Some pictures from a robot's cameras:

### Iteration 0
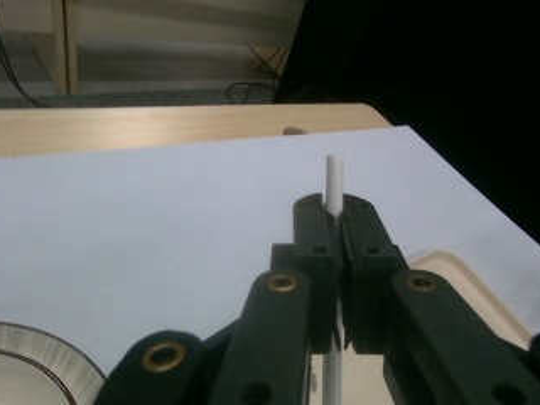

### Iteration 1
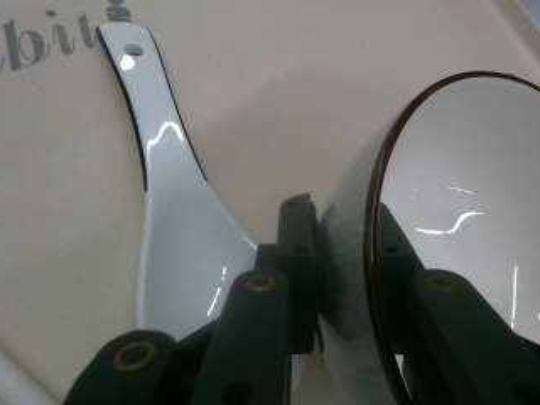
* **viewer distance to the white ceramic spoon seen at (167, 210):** 4.7 inches
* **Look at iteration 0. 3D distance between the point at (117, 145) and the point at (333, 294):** 15.6 inches
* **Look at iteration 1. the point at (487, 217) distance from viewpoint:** 6.2 inches
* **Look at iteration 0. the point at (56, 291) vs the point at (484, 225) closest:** the point at (56, 291)
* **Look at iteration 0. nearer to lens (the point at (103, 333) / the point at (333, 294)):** the point at (333, 294)
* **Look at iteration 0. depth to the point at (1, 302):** 10.0 inches
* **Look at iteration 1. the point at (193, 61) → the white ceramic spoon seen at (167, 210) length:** 2.5 inches
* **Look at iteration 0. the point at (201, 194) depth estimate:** 14.9 inches
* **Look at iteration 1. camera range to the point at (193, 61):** 5.7 inches
